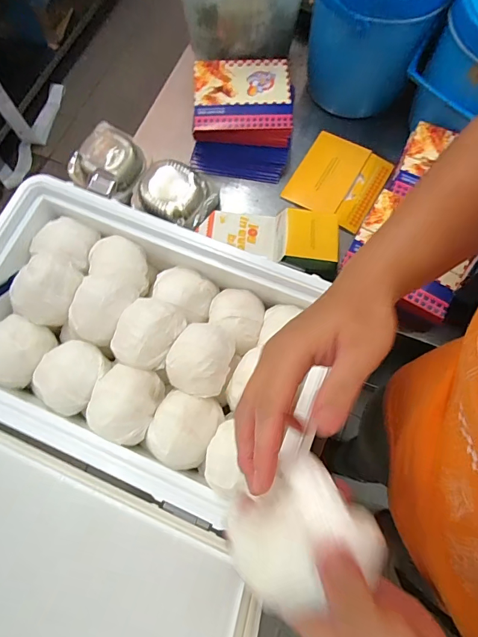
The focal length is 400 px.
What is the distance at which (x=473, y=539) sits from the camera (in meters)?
0.284

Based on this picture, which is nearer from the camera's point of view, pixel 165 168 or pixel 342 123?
pixel 165 168

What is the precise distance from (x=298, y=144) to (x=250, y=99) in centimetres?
14.4

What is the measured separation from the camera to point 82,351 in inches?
20.04

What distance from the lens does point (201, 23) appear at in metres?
0.701

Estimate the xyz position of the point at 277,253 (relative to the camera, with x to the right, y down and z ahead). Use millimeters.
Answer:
(66, -111, 676)

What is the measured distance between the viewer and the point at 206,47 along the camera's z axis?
76.0cm

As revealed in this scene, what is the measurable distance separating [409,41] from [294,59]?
29.6 cm

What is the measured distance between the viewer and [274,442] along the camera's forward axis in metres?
0.259

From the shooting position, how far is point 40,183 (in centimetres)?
55.3

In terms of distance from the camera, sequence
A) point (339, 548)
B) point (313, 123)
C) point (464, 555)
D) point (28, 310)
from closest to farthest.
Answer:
point (339, 548) < point (464, 555) < point (28, 310) < point (313, 123)

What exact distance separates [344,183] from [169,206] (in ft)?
1.103

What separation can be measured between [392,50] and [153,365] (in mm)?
654

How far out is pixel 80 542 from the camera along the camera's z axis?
414 millimetres

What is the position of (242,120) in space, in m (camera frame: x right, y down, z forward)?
(0.006, -0.348, 0.698)

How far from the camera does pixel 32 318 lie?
530mm

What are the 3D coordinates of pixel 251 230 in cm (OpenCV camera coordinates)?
(2.1, -15.3, 68.7)

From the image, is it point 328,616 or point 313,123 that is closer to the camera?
point 328,616

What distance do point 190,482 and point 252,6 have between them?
29.59 inches

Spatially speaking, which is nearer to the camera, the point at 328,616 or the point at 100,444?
the point at 328,616

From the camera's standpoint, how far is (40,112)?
184.1 centimetres

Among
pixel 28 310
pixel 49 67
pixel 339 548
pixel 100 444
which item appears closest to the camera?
pixel 339 548

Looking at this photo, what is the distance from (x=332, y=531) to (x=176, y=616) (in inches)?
10.50
